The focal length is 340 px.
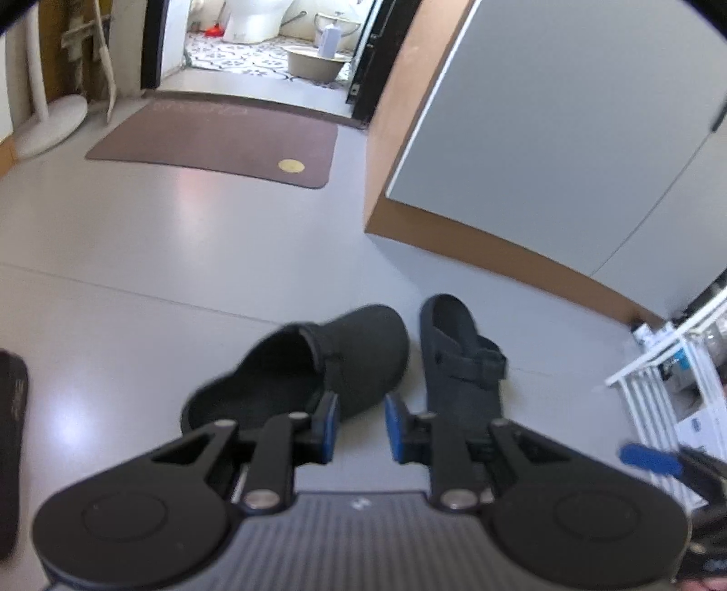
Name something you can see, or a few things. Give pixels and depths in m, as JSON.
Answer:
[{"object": "brown mat", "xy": [218, 141], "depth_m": 0.623}, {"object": "grey cabinet", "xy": [568, 137], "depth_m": 0.370}, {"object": "floor", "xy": [159, 255], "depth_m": 0.421}]

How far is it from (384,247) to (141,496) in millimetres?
548

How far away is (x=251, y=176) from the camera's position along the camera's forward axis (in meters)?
0.58

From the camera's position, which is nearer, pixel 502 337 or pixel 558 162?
pixel 558 162

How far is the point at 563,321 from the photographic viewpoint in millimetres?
627

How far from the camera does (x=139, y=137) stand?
56.7 centimetres

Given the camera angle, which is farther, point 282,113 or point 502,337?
point 282,113

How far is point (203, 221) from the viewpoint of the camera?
48.1 centimetres

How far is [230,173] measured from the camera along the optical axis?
1.865 feet

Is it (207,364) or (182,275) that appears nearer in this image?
(207,364)

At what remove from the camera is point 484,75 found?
0.32m

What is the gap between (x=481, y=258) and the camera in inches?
23.78

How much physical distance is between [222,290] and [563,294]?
0.69 m

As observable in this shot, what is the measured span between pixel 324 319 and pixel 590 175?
483 mm

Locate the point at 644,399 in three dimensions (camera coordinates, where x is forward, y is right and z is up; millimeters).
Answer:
(589, 702, -202)

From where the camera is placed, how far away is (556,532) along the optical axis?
41 mm

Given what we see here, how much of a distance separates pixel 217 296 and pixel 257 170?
1.043 feet

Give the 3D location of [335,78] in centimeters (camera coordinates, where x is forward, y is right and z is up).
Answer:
(115.5, -11.3, 101.5)
